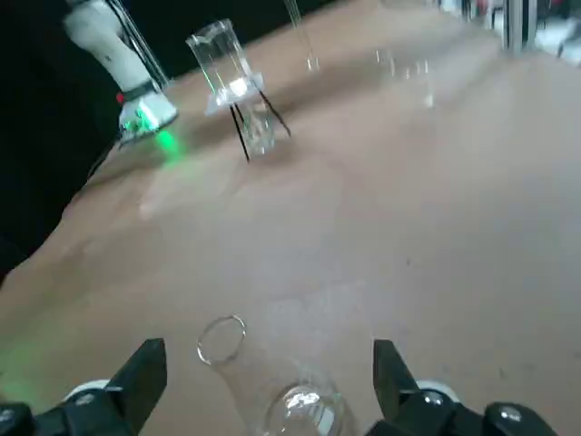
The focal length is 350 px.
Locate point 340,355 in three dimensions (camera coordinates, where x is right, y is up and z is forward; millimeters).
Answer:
(49, -136, 349)

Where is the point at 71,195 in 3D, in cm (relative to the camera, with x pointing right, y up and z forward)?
(-66.1, 7.1, 104.6)

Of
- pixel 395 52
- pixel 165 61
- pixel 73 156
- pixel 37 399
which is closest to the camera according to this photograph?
pixel 37 399

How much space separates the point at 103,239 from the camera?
751 mm

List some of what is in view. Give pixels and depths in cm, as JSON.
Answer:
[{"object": "flask", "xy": [282, 392], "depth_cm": 34.3}]

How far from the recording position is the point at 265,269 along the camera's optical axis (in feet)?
1.592

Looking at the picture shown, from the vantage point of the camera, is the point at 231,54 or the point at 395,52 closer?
the point at 231,54

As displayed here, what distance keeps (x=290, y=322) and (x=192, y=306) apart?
16.2cm

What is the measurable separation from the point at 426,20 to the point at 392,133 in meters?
0.609

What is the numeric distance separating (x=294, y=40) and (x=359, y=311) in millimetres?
1376

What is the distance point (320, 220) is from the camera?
0.518 m

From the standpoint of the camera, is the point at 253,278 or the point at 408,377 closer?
the point at 408,377

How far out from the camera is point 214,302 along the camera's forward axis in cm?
47.6

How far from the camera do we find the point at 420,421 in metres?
0.086

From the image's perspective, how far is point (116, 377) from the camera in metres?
0.109

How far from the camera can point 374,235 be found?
0.453 m

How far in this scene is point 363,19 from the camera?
129.1cm

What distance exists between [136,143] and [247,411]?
1.107m
